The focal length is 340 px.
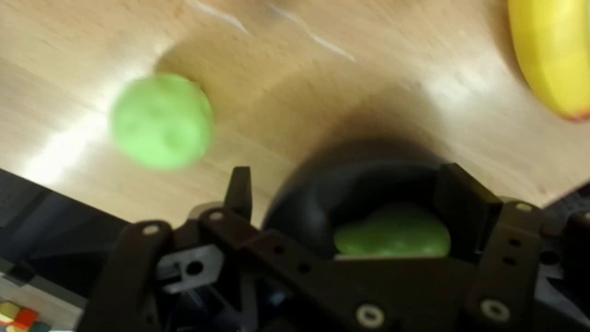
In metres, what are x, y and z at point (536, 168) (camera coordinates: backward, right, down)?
(-0.266, 0.188, 0.000)

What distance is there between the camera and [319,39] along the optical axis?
219 millimetres

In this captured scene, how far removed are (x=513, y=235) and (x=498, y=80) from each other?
168 mm

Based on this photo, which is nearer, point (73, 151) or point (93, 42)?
point (93, 42)

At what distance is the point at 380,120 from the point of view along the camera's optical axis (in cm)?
25.2

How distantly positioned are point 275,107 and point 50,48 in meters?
0.164

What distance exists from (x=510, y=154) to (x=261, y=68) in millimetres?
199

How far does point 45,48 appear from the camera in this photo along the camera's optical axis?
0.240m

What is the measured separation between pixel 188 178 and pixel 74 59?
0.124 m

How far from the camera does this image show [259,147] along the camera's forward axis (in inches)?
10.95

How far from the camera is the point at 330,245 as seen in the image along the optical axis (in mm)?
310

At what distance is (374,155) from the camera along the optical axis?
0.261 meters

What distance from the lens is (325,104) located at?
24.9cm

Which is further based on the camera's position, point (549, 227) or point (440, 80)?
point (440, 80)

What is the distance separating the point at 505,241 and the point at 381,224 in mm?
168

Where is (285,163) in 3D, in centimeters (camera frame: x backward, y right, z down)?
(-28.6, -0.9, -0.4)

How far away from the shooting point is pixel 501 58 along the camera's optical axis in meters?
0.216

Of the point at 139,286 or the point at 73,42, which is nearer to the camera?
the point at 139,286

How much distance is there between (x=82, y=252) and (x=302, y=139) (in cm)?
113.3

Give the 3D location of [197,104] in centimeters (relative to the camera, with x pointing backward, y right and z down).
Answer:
(-21.7, -6.3, -4.1)

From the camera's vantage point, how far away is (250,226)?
106mm

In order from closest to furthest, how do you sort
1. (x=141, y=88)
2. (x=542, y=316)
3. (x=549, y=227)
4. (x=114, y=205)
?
1. (x=542, y=316)
2. (x=549, y=227)
3. (x=141, y=88)
4. (x=114, y=205)

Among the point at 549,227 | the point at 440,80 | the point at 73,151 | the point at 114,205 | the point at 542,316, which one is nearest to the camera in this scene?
the point at 542,316
